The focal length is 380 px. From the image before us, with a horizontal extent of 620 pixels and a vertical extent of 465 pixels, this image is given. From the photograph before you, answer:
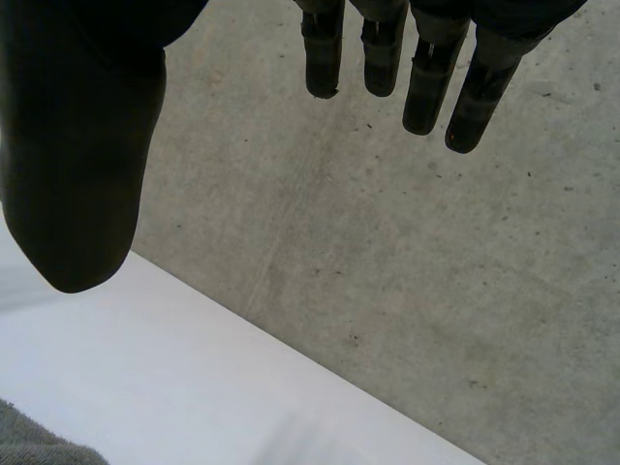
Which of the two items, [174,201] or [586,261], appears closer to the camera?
[586,261]

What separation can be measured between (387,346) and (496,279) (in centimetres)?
21.1

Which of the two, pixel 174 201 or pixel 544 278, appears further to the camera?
pixel 174 201

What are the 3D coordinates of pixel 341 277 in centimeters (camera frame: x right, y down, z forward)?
(6.2, 8.6, 68.5)

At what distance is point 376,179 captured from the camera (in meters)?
0.662

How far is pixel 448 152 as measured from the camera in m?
0.623

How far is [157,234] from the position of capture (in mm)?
813

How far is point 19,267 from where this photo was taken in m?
0.589

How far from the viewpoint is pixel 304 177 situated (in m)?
0.704

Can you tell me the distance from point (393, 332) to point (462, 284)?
141mm

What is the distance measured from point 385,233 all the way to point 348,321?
6.65 inches

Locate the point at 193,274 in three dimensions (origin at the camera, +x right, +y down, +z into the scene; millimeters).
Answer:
(-233, 93, 785)

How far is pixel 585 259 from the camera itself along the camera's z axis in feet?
1.846

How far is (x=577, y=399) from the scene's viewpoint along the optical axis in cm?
56.9

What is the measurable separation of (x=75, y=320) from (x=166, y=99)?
1.595 ft

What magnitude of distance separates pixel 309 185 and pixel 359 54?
0.802ft

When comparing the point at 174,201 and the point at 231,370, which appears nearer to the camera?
the point at 231,370

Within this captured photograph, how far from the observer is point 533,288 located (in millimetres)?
586

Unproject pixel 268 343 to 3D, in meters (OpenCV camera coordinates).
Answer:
(-0.068, 0.207, 0.690)

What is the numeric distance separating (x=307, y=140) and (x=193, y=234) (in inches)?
11.94

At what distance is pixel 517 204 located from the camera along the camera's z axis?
591 mm
